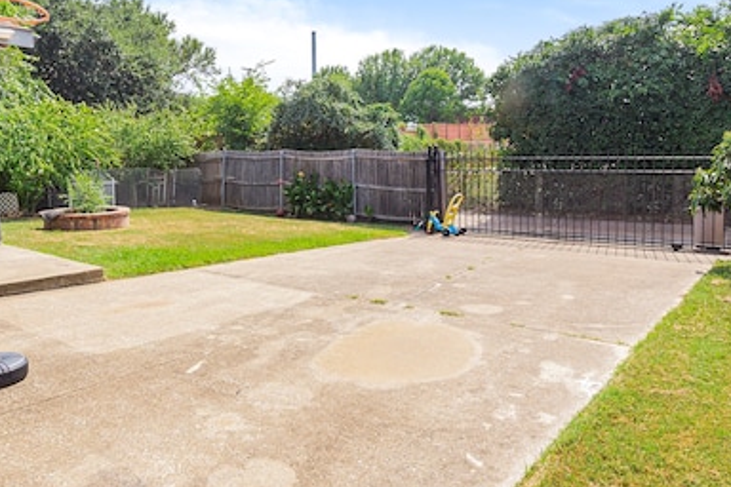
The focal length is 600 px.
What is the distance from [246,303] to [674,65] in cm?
1182

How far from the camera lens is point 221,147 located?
60.4ft

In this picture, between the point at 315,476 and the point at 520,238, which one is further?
the point at 520,238

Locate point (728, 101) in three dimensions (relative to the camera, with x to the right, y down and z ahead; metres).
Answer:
(7.44, -2.93, 12.79)

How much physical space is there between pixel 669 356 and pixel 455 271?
349 centimetres

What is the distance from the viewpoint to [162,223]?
12.0 meters

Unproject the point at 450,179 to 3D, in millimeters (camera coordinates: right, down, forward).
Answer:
(1705, -1312, 12337)

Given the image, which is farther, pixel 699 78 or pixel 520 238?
pixel 699 78

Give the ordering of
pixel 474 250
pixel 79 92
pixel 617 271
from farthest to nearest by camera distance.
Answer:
pixel 79 92, pixel 474 250, pixel 617 271

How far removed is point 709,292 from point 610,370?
9.92ft

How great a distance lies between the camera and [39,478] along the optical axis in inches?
94.3

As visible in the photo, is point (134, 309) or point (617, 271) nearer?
point (134, 309)

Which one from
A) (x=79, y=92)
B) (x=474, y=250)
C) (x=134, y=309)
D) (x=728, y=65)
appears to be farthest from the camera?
(x=79, y=92)

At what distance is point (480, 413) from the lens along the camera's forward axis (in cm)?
319

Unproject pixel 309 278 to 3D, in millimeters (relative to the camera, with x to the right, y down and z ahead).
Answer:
(-650, 397, 6712)

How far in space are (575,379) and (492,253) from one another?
5257 millimetres

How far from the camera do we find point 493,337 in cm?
458

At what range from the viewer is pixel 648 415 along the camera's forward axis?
10.2 ft

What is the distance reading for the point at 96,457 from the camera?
2583 mm

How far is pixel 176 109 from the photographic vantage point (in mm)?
23991

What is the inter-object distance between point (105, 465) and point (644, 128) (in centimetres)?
1379

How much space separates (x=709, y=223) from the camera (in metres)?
9.63

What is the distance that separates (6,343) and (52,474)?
2.08 metres
